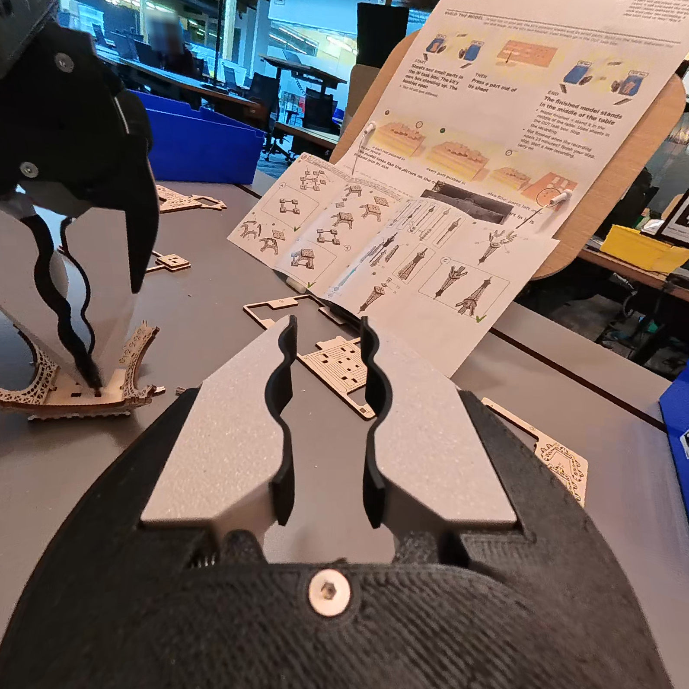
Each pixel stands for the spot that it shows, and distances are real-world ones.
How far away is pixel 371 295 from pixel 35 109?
269mm

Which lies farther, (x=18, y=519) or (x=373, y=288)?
(x=373, y=288)

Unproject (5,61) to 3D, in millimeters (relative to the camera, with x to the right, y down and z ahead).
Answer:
(-80, -67, 79)

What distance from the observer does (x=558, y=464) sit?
27.6 cm

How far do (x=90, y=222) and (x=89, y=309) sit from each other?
0.142 feet

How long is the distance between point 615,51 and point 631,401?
0.372m

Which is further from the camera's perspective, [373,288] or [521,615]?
[373,288]

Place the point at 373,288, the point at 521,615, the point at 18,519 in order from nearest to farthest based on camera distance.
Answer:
the point at 521,615 < the point at 18,519 < the point at 373,288

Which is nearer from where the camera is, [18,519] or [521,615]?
[521,615]

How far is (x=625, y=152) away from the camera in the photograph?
361 millimetres

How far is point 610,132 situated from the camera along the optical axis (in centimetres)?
36.7

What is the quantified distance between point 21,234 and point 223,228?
14.19 inches

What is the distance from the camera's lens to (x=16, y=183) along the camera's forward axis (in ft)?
0.471

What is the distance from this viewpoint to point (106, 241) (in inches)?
6.34

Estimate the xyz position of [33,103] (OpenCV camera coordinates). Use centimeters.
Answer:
(-12.0, -9.3, 12.9)

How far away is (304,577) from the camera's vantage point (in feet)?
0.166

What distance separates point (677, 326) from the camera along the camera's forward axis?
145.0 cm

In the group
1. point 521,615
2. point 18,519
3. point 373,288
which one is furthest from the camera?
point 373,288

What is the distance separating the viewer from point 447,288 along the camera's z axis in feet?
1.114

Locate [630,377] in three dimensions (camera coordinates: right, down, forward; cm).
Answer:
(37.2, 4.3, 47.3)

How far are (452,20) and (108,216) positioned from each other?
0.521m

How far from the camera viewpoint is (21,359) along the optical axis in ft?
0.678

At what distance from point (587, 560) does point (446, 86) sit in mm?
532
